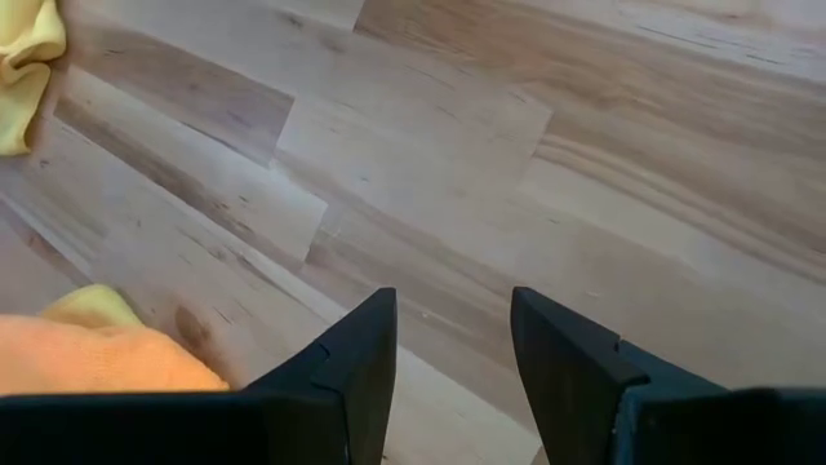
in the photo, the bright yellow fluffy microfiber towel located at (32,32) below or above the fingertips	Above
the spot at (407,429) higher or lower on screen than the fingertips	Lower
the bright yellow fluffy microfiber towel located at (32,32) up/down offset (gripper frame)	Up: 88 millimetres
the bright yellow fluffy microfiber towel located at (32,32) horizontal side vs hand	Left
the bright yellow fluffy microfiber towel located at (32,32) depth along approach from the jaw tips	260 millimetres
